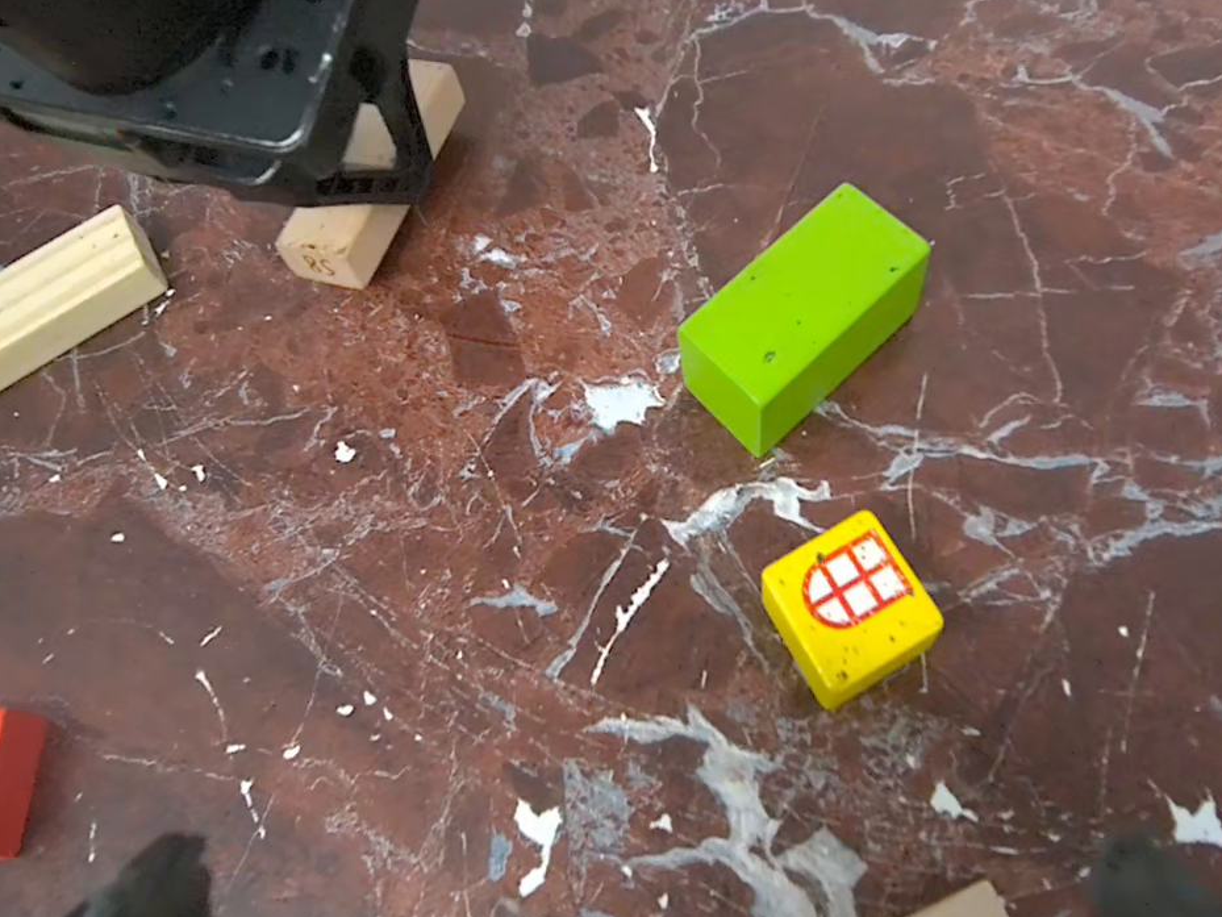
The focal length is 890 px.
If the yellow cube located at (843, 591) were nudged toward the picture's centre line, which way would it travel, right or left?
left

If the image were flipped top to bottom before planning, on which side, right or left, would the yellow cube located at (843, 591) appear?
right

